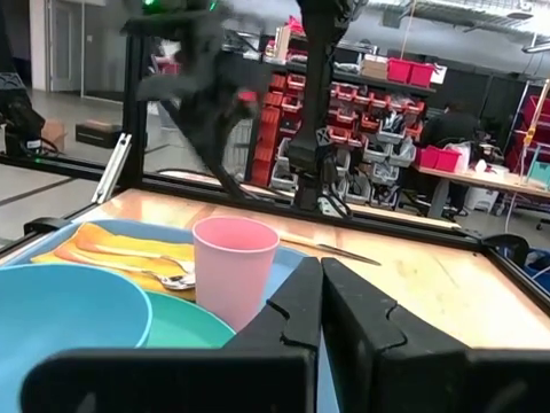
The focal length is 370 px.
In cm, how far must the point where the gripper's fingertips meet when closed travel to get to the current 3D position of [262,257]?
23.2

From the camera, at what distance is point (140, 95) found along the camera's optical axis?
379mm

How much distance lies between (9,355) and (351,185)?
2.278 m

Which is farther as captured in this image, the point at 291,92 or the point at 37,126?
the point at 291,92

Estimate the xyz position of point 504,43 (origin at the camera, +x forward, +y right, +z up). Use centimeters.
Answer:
(430.7, 272.8, 193.8)

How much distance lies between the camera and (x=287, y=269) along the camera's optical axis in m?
0.537

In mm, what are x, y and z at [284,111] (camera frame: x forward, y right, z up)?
(2521, 68, 643)

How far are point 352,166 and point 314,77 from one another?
5.979ft

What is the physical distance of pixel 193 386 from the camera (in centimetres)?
3.4

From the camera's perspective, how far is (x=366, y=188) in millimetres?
2366

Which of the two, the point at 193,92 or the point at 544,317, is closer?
the point at 193,92

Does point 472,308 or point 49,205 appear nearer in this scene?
point 472,308

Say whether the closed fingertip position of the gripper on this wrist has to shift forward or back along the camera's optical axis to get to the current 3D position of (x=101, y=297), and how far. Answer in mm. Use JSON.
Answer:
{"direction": "forward", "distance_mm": 190}

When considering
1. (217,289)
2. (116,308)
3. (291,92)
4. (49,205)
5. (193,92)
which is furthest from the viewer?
(49,205)

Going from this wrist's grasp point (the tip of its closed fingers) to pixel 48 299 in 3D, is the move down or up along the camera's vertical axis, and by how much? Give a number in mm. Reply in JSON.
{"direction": "down", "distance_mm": 55}

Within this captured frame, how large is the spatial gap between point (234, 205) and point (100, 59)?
5.241m

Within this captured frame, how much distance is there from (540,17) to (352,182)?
11.966ft

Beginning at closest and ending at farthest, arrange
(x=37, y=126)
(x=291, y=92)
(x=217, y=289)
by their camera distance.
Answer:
(x=217, y=289) → (x=37, y=126) → (x=291, y=92)

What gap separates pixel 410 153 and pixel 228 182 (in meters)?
1.733

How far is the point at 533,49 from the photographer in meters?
4.233

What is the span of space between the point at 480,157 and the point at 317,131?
90.56 inches

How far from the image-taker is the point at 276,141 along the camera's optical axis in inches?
102.16

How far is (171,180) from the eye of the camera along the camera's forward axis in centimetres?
80.8

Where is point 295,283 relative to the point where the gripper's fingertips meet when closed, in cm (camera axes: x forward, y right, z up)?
(-2.6, -0.8, 0.2)

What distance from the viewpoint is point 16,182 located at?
3165 mm

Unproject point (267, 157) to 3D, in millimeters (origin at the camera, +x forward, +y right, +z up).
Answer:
(2631, -51, 345)

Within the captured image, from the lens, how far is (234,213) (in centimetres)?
72.8
